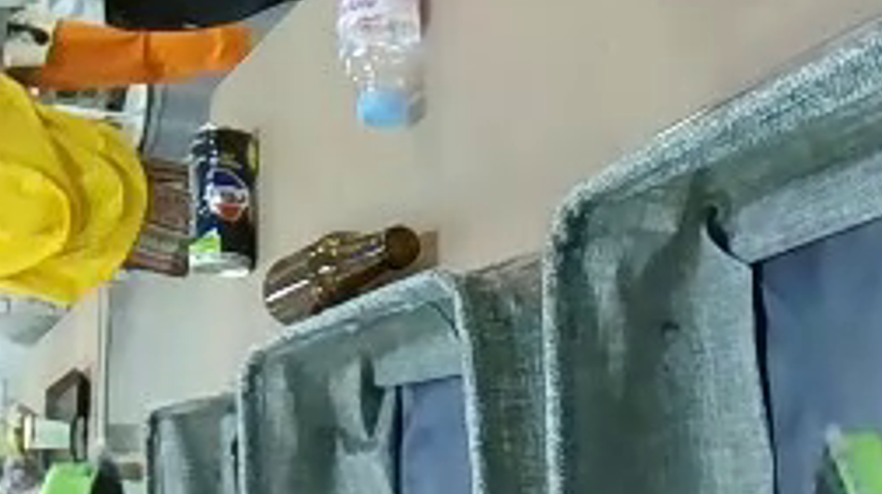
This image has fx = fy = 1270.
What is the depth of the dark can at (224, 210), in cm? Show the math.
Real size: about 13.7 cm
Edges: (224, 127), (224, 275)
Apparent size = 275 - 127 = 148 px
Depth = focal length * real size / apparent size = 1270 * 13.7 / 148 = 117.6 cm
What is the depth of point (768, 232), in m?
0.490
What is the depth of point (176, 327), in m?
2.497
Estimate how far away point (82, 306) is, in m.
2.593
